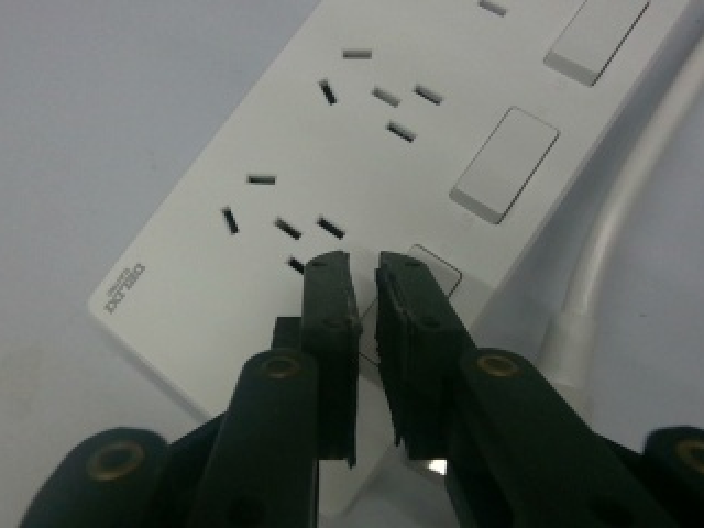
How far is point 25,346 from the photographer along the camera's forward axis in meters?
0.148

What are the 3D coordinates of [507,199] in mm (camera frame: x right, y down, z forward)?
(37, -16, 118)

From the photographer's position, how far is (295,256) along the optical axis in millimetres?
121

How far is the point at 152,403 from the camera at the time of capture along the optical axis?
0.461ft

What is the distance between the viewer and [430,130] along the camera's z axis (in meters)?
0.125

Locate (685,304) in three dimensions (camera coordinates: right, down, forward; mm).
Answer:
(89, 11, 134)

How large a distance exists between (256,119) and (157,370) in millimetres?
72

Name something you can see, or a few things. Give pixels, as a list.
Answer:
- white cable (625,207)

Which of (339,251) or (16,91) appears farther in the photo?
(16,91)

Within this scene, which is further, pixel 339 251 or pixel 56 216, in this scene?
pixel 56 216

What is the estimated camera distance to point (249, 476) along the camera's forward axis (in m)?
0.050

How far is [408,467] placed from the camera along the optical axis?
130mm

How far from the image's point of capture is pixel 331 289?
8.5 cm

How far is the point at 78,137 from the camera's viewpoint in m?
0.164

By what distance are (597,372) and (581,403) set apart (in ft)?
0.141

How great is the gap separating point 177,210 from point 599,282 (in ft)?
0.356

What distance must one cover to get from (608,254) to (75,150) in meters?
0.170

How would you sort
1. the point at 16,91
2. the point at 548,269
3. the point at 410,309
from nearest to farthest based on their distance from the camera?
the point at 410,309 < the point at 548,269 < the point at 16,91
